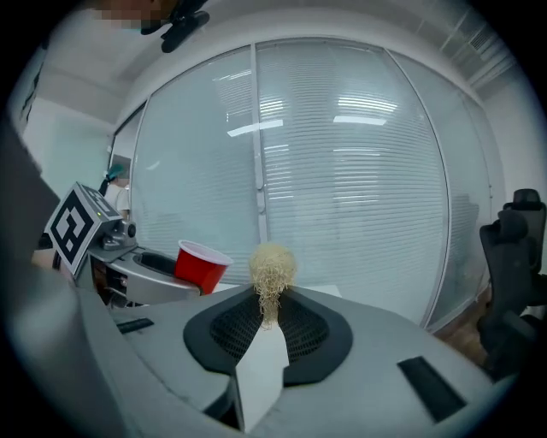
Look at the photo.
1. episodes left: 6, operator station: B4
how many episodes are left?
6 episodes
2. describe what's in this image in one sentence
A fisheye view of an office-like room with a red cup, a pale frizzy round object in front of the gripper, a box with a black-and-white marker, a black chair on the right and glass panels with blinds behind.
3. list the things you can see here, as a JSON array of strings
["red cup", "pale frizzy round object", "box with black-and-white marker", "black office chair", "glass panels with blinds", "ceiling lights"]
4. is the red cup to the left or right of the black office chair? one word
left
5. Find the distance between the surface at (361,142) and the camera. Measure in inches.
17.7 inches
